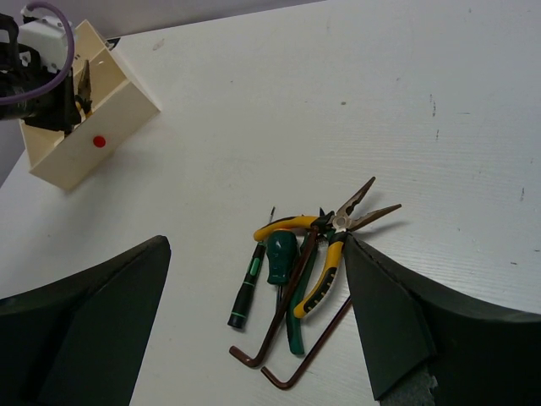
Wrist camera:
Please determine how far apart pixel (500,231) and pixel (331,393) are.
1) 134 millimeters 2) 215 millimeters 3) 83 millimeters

2) 215 millimeters

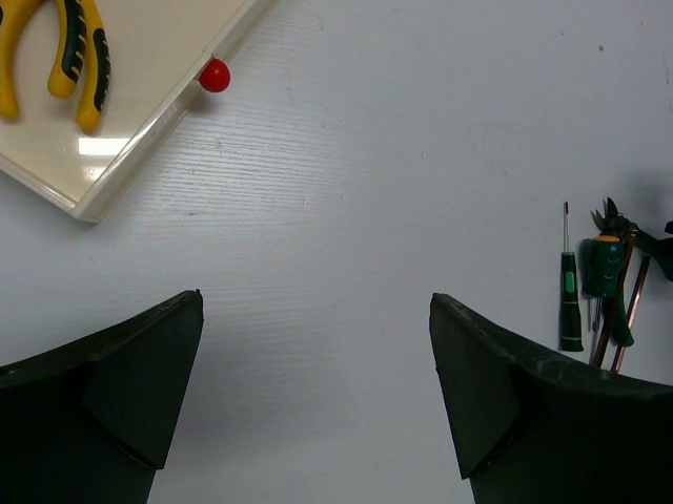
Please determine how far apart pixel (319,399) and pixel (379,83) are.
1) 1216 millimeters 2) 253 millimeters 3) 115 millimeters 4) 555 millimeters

2) 253 millimeters

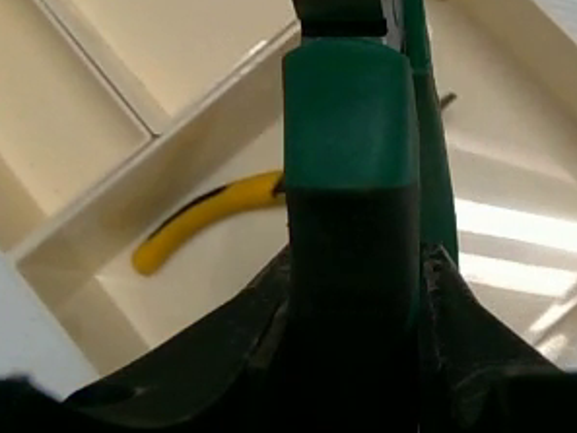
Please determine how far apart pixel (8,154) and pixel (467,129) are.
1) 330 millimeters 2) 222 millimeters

2) 222 millimeters

